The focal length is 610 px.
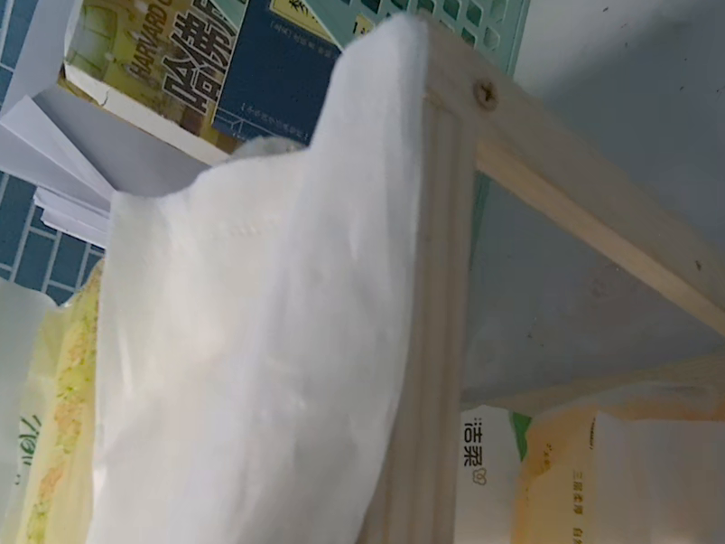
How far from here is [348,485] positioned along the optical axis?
0.087 meters

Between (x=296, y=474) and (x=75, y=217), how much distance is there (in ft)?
1.835

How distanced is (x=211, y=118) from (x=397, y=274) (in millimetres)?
372

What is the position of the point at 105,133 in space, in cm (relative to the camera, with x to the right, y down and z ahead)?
(-22.3, -10.8, 54.3)

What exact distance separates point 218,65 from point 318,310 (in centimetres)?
38.5

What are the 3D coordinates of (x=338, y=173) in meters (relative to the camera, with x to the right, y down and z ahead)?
(-0.004, -0.014, 0.101)

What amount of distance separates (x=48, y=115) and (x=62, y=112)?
12mm

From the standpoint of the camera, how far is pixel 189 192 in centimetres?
14.5

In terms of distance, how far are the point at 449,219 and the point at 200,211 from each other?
6.0cm

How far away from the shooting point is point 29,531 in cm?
20.5

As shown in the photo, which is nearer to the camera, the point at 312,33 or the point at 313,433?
the point at 313,433

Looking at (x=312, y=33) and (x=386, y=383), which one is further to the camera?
(x=312, y=33)

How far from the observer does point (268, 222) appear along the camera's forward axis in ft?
0.399

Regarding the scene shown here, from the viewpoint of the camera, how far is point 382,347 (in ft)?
0.299

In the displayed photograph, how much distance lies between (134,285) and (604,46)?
15.00 inches

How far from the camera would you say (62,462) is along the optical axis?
20.6cm

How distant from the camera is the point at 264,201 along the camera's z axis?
0.124 m

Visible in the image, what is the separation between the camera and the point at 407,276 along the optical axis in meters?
0.095

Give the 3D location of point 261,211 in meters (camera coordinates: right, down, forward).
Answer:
(-0.020, -0.011, 0.125)

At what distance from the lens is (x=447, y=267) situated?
10.6cm
